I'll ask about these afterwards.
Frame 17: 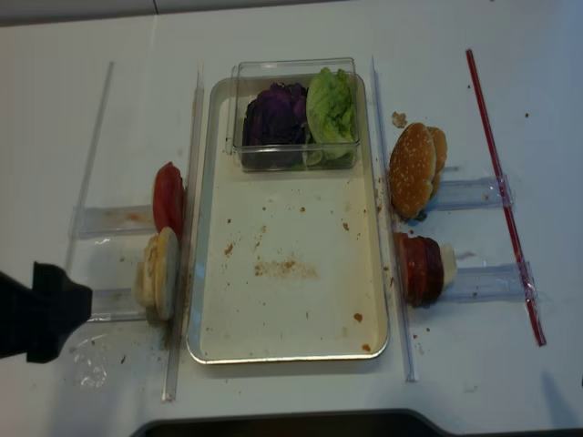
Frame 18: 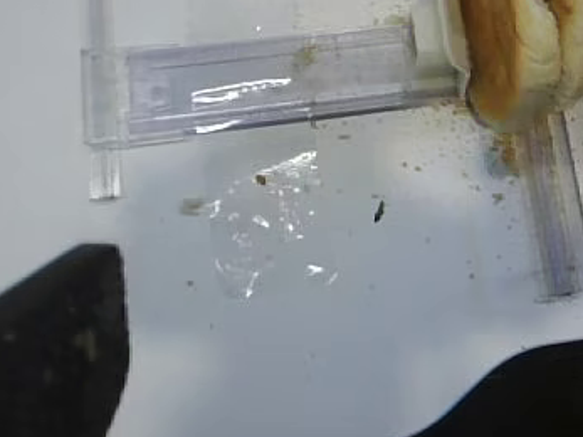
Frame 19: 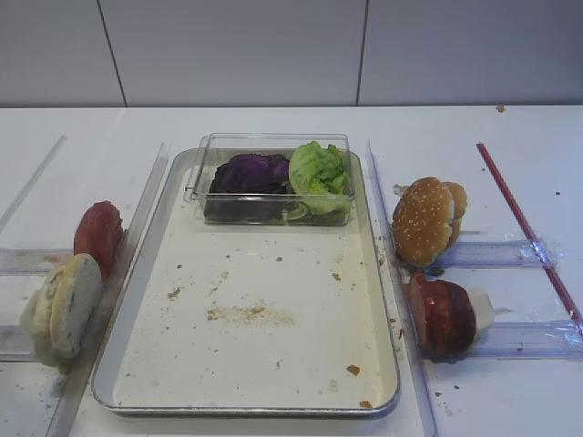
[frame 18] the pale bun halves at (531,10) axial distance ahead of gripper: 0.149m
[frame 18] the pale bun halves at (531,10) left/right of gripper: right
